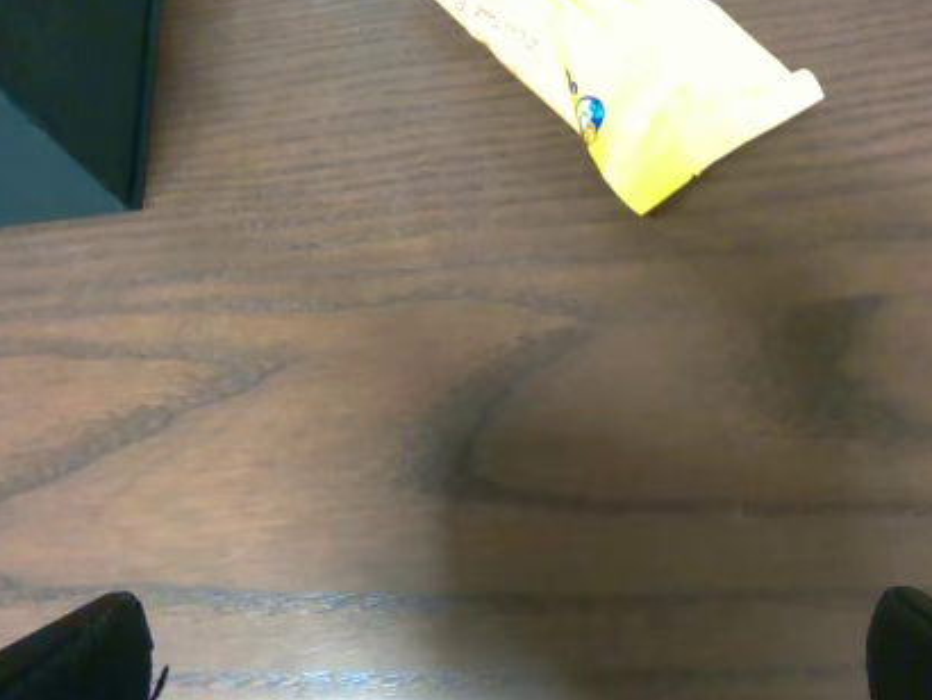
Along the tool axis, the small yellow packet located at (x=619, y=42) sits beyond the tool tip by 5.4 in.
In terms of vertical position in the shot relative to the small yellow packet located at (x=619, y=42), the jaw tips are further down.
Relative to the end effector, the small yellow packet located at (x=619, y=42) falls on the right.
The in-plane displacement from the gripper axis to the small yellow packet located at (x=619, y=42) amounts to 1.2 in to the right and 2.8 in up.
